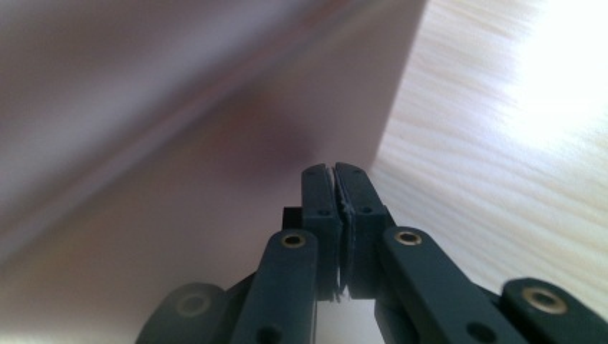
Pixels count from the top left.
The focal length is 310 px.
The z-distance from the camera to pixel [311, 211] is 3 inches.
Of the two, pixel [237, 250] and pixel [539, 141], the farther is pixel [539, 141].
Pixel [418, 102] lies at roughly 8 inches from the camera.
In terms of distance to the camera, between pixel [525, 103] and pixel [334, 313] the larger belongs to pixel [525, 103].
